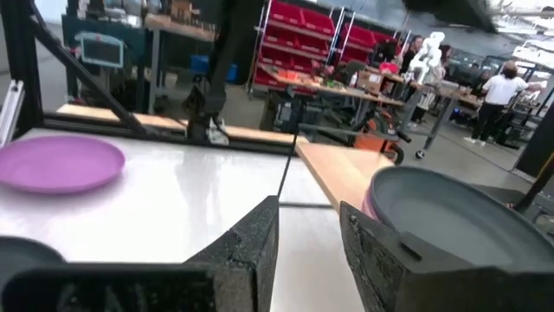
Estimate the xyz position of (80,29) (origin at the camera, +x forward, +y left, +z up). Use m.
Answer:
(2.053, 1.463, 0.942)

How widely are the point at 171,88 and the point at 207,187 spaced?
2734mm

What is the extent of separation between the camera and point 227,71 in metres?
0.640

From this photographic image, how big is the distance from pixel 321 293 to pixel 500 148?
5.703 meters

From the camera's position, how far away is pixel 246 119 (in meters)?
3.286

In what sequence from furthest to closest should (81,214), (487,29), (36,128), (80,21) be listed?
(80,21), (36,128), (81,214), (487,29)

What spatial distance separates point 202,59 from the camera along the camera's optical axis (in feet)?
10.350

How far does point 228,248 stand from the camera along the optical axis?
65 mm

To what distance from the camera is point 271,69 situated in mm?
3220

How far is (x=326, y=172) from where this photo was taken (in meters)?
0.425

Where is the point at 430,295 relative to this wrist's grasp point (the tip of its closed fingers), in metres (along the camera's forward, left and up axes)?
(-0.059, -0.017, -0.006)

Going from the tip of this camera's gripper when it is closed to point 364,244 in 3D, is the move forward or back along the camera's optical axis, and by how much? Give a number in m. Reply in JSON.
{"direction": "back", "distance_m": 0.030}

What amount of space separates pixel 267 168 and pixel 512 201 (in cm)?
360.8

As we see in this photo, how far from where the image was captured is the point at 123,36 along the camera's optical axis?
2.150 metres

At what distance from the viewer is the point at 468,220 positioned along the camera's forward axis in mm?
338

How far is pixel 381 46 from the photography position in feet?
12.260

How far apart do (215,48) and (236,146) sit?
25.0 cm

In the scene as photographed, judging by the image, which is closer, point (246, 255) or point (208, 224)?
point (246, 255)

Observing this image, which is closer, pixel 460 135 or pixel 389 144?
pixel 389 144

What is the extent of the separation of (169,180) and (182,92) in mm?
2786

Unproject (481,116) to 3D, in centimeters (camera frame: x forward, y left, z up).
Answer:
(433.3, -317.6, 63.4)

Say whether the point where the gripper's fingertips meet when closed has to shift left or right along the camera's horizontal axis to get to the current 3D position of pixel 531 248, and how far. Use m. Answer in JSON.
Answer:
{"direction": "right", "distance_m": 0.255}

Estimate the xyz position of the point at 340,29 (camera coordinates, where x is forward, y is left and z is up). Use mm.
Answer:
(3617, -807, 1649)

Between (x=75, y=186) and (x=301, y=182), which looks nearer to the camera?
(x=75, y=186)

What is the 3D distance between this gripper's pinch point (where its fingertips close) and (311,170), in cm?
33.1

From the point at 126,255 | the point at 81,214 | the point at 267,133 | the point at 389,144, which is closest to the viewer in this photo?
the point at 126,255

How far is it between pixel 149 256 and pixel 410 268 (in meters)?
0.405
